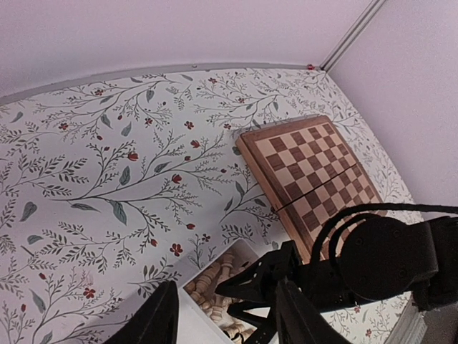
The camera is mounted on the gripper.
How far to the left or right of where the gripper is pointing is the board seen at 301,160 (cm)? Round it.
=> Right by 14 cm
In this picture, how far from the camera is the board seen at 301,160 (cm)? Round it.
=> Approx. 44 cm
